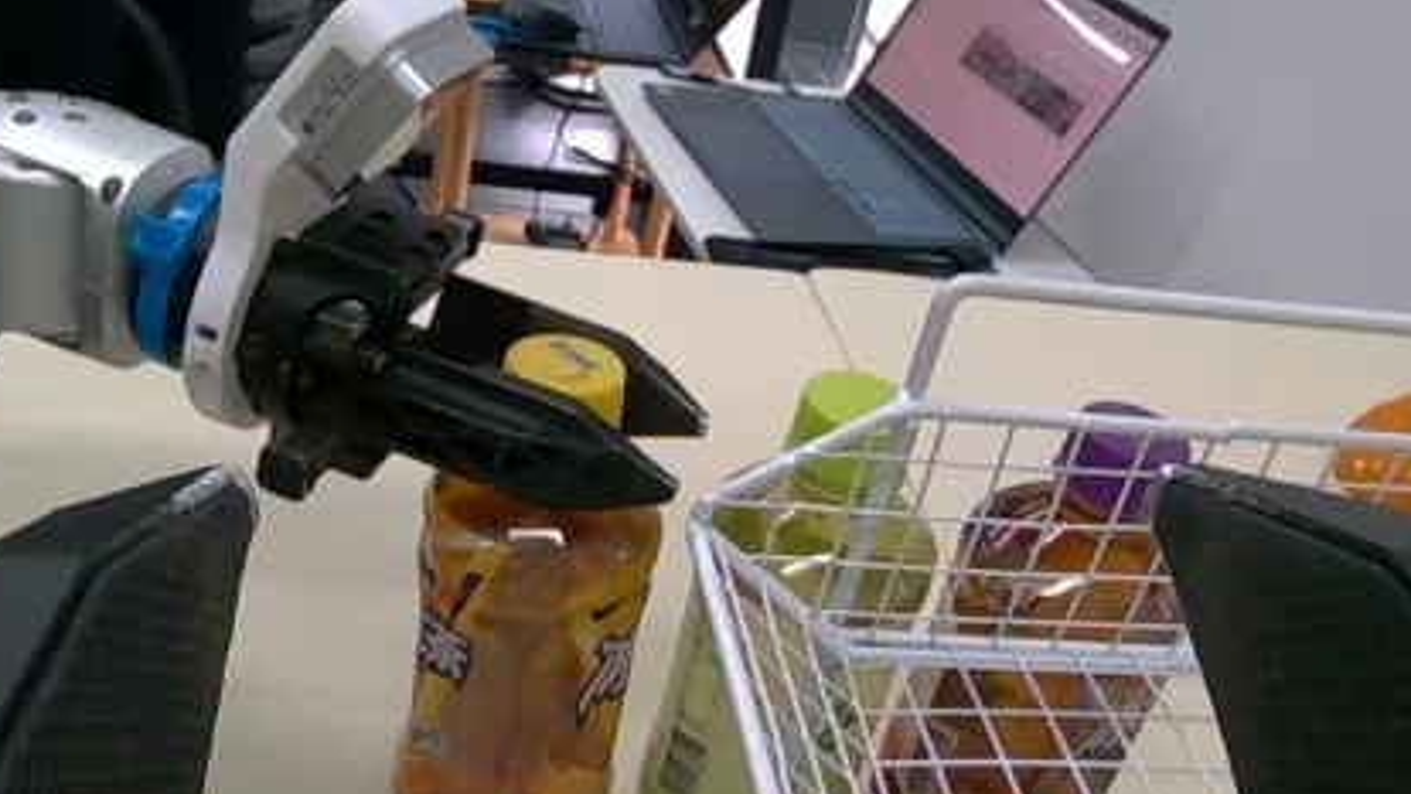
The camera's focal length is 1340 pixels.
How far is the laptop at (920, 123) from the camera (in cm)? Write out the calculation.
Real size ≈ 35.7 cm
Endpoints: (742, 215), (1136, 12)
Size in the image = √((1136 - 742)² + (215 - 12)²) = 443 px
Depth = focal length · real size / size in the image = 1340 · 35.7 / 443 = 108.0 cm
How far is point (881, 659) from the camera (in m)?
0.26
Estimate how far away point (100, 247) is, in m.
0.31
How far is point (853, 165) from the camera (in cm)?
119.0
